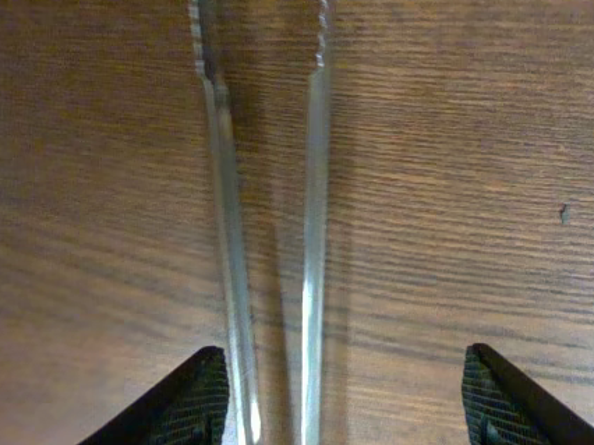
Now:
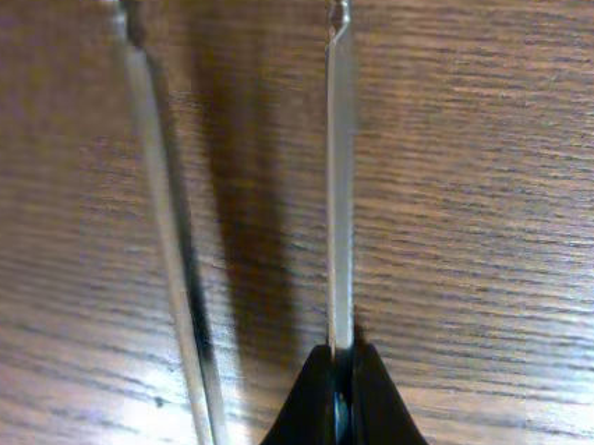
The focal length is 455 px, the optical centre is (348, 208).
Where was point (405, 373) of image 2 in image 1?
[421, 294]
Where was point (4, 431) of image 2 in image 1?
[147, 341]
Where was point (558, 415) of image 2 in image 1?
[532, 326]
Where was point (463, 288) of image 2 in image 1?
[460, 233]
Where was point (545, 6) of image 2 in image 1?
[506, 48]
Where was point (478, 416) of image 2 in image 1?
[474, 327]
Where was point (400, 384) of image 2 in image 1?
[419, 303]
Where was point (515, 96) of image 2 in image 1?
[489, 105]
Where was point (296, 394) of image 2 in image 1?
on the gripper
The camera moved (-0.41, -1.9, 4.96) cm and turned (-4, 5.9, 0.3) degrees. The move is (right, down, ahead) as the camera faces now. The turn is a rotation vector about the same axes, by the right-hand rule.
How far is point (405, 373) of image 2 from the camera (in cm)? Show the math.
Match in image 1: (421, 294)
Lens distortion: small
Without the rotation = (421, 294) rotated by (4, -5.9, -0.3) degrees = (373, 260)
Disparity in y = 260 - 373 = -113 px
Pixels from centre = 260 - 208 = 52 px
Depth = (focal length * move down - pixels from centre * move ahead) / disparity = (455 * (-1.9) - 52 * 4.96) / (-113) = (-864.5 - 257.92) / (-113) = -1122.42 / (-113) = 9.9 cm
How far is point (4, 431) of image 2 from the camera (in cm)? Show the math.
Match in image 1: (147, 341)
Lens distortion: small
Without the rotation = (147, 341) rotated by (4, -5.9, -0.3) degrees = (93, 314)
Disparity in y = 314 - 431 = -117 px
Pixels from centre = 314 - 208 = 106 px
Depth = (focal length * move down - pixels from centre * move ahead) / disparity = (455 * (-1.9) - 106 * 4.96) / (-117) = (-864.5 - 525.76) / (-117) = -1390.26 / (-117) = 11.9 cm
